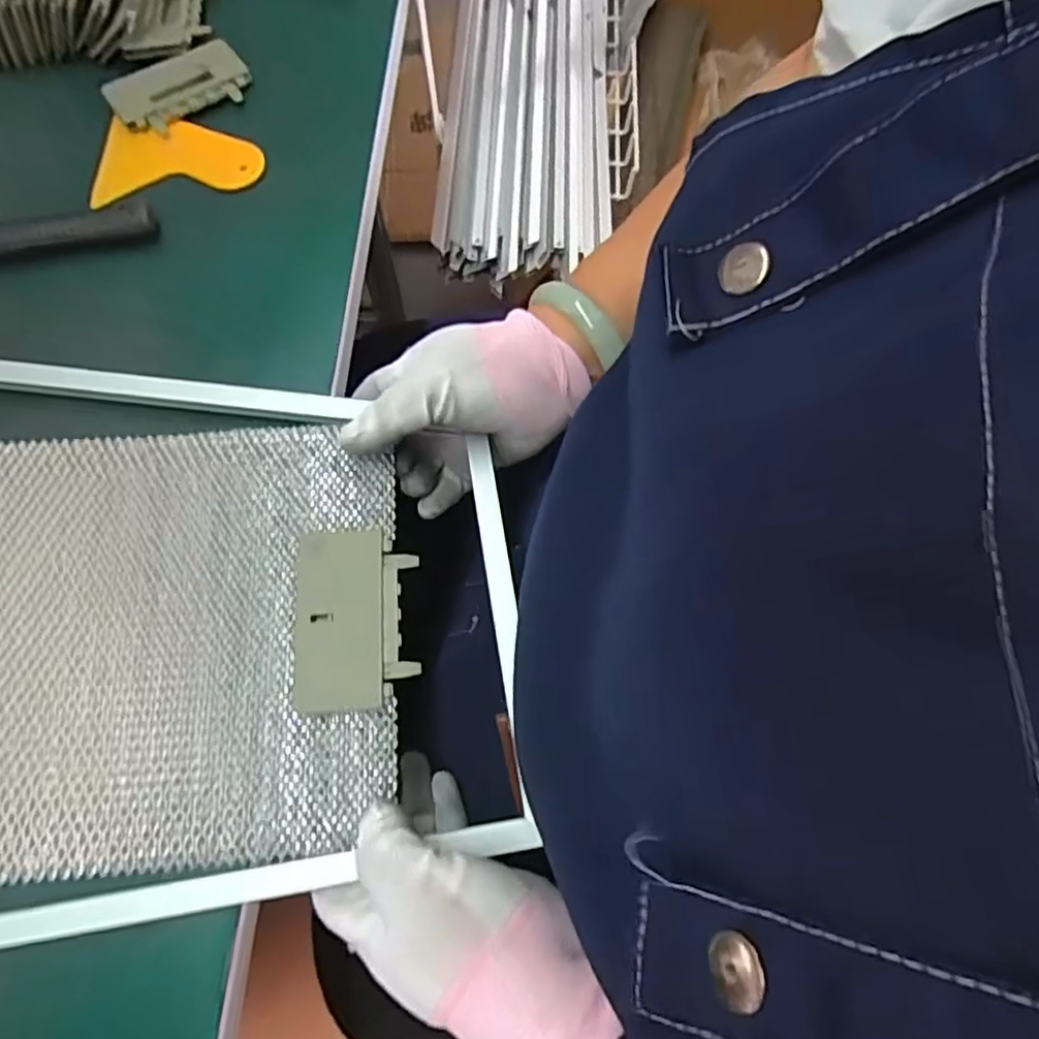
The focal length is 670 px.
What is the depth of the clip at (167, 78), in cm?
43.2
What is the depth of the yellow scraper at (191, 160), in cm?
42.2
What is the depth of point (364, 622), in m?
0.315
